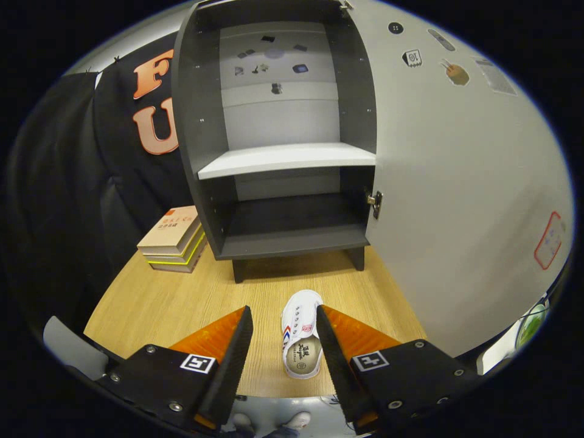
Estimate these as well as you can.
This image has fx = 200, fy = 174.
Q1. Next, the distance between the point at (216, 250) and the point at (179, 194). Answer in cm.
A1. They're about 59.9 centimetres apart.

Q2. Looking at this photo, what's the depth of the shoe cabinet at (280, 158) (cm)?
A2. Roughly 35.8 centimetres from the viewpoint.

Q3. What's the depth to the wooden table at (165, 304) (cm)?
A3. About 38.7 centimetres.

Q4. Work out how much farther the point at (179, 194) lies from the camera than the point at (330, 194) does. Answer in cm.
A4. Just about 15.4 centimetres.

Q5. I want to know how far the point at (216, 250) is from the camera. Answer in cm.
A5. Around 38.5 centimetres.

